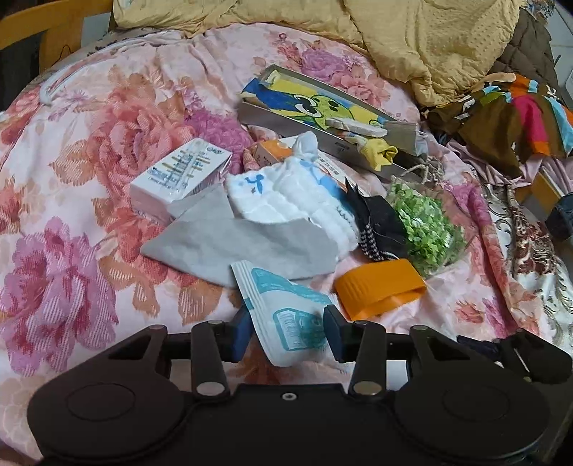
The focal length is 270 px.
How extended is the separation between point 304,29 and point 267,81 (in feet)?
0.894

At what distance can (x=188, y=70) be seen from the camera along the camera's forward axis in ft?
1.140

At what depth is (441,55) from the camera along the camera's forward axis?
58.7 cm

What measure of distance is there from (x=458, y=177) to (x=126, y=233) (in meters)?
0.580

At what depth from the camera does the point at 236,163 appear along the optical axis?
0.993 feet

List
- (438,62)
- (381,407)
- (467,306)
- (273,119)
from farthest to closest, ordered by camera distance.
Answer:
(438,62) > (273,119) > (467,306) > (381,407)

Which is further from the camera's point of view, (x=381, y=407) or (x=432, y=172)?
(x=432, y=172)

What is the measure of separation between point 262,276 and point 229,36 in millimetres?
627

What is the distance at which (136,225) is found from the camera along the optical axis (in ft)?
0.604

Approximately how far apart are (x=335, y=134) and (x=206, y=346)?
14.69 inches

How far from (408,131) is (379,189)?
0.346ft

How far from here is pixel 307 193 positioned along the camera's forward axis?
9.14 inches

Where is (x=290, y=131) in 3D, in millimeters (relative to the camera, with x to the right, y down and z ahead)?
(1, -176, 375)

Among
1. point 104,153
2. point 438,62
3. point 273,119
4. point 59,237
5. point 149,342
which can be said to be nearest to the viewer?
point 149,342

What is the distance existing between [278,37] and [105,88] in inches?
20.39

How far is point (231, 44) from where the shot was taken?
47.5 centimetres

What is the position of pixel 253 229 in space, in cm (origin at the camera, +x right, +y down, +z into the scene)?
(-2.5, -1.3, 18.4)

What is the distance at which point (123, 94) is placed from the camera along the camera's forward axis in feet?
0.675

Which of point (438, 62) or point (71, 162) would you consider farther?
point (438, 62)

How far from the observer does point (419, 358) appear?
0.073m

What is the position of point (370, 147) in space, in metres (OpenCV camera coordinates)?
(0.114, -0.144, 0.351)

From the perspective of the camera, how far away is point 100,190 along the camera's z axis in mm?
181

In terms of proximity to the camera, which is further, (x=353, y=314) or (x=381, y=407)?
(x=353, y=314)
